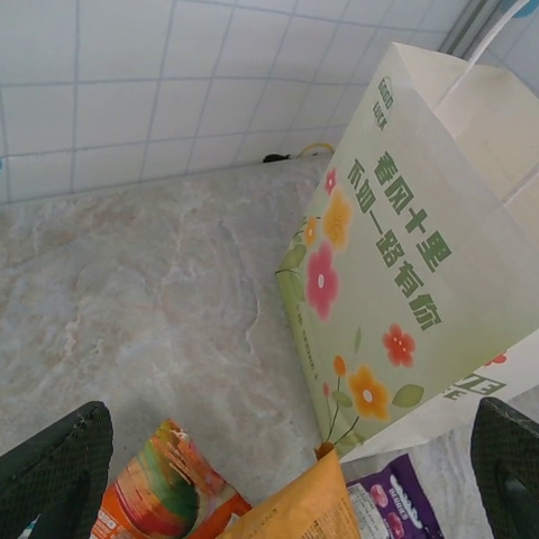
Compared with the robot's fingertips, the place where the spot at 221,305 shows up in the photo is higher.
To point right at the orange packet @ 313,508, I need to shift 0.01 metres to the right and 0.15 metres down.
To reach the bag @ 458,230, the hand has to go right.
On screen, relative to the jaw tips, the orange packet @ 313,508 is lower.
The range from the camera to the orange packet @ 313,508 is 0.24 metres.
